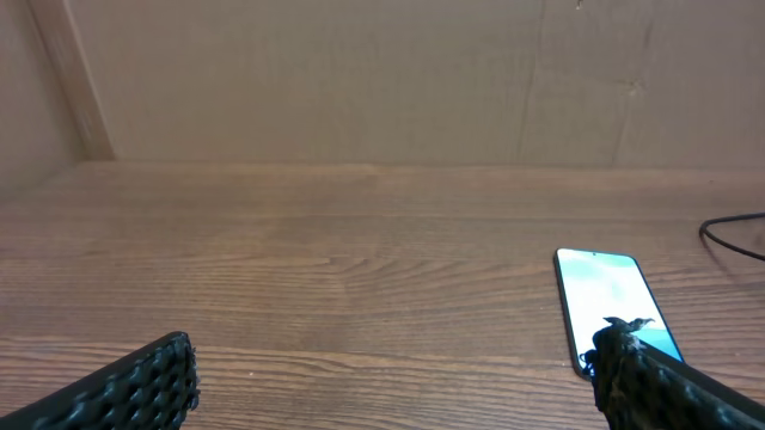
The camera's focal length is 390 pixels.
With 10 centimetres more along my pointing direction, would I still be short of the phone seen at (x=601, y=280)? Yep
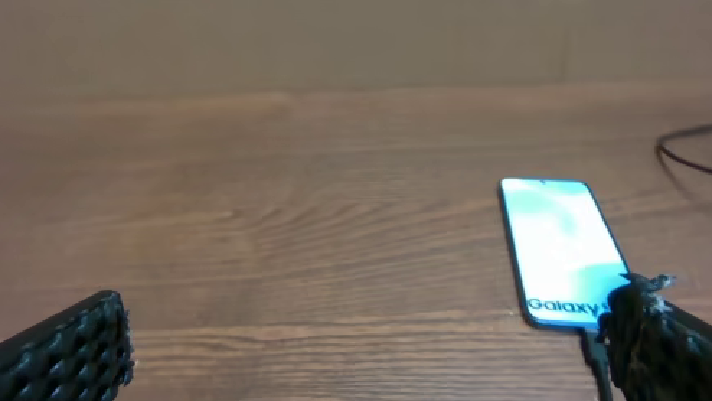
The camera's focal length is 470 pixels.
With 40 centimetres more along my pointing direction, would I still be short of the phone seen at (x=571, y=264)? Nope
